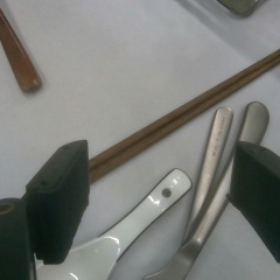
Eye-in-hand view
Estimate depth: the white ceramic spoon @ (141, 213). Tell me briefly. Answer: Roughly 16.5cm from the viewpoint.
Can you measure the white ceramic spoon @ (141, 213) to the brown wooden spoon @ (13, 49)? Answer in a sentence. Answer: The distance is about 15.5cm.
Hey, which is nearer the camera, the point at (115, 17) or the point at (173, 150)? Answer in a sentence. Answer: I'd say the point at (173, 150).
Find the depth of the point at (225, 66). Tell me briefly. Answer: 19.3cm, roughly.
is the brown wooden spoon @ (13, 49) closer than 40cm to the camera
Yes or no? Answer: yes
